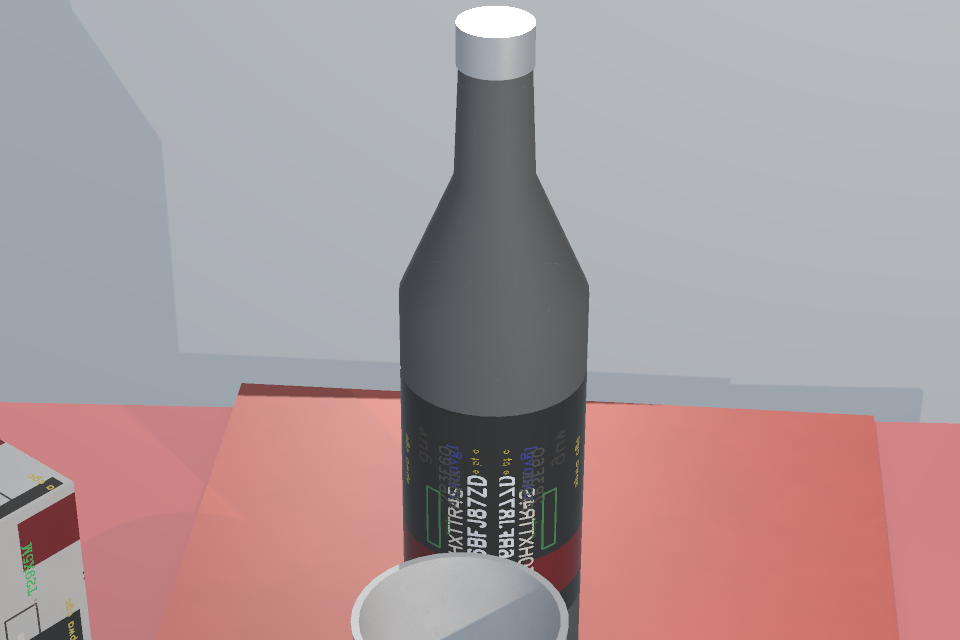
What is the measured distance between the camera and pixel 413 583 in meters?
0.86

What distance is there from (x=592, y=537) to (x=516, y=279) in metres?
0.24

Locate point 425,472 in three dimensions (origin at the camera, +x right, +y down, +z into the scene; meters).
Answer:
(-0.022, 0.062, 0.897)

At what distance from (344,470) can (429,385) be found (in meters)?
0.23

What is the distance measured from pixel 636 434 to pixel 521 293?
29.2cm

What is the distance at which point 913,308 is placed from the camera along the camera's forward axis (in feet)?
4.53

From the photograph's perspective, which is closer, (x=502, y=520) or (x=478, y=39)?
(x=478, y=39)

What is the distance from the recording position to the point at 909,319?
138.4 centimetres

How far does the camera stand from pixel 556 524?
0.91m

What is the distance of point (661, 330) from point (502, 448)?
20.91 inches

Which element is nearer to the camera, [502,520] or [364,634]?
[364,634]

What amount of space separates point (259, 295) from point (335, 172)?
4.00 inches

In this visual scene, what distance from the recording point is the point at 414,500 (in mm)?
912

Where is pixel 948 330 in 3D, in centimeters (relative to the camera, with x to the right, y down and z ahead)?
(29.4, 0.7, 138.7)

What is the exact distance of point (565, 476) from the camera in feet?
2.95

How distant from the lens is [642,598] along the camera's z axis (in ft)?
3.32

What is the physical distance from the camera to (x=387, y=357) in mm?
1413

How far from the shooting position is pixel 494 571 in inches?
33.91

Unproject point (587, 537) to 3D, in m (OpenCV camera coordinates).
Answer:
(0.051, 0.103, 1.051)
